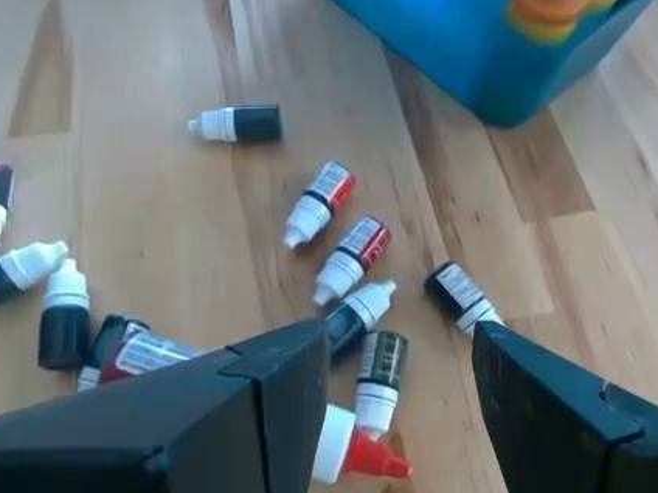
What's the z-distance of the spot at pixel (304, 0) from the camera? It's roughly 33.0 cm from the lens.
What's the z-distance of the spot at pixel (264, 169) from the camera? It's roughly 27.2 cm from the lens.
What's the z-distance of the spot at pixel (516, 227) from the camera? It's roughly 25.8 cm from the lens.
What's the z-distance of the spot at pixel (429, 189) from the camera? It's roughly 26.8 cm from the lens.
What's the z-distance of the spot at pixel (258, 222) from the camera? It's roughly 25.8 cm from the lens.
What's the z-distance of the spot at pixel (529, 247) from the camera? It's roughly 25.3 cm from the lens.
